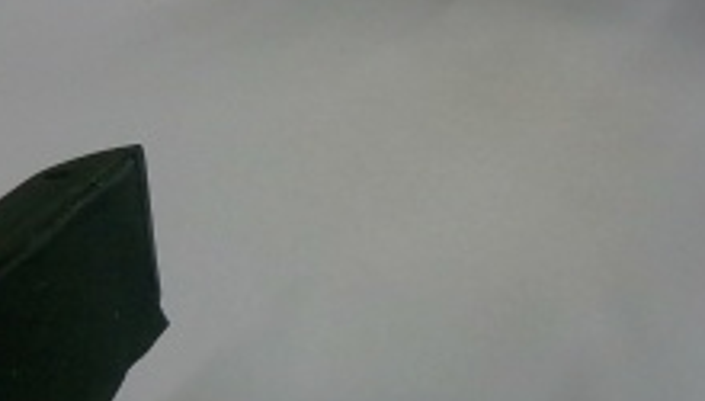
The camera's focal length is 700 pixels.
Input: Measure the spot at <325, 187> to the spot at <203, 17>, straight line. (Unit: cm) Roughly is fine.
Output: ~14 cm.
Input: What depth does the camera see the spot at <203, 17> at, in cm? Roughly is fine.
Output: ~35 cm.
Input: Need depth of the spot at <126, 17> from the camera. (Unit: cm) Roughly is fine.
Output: ~35 cm.
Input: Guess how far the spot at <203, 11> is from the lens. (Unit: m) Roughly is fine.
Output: ~0.36 m.
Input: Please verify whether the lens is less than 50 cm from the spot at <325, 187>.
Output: Yep.
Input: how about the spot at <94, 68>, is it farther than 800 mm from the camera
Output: Nope.
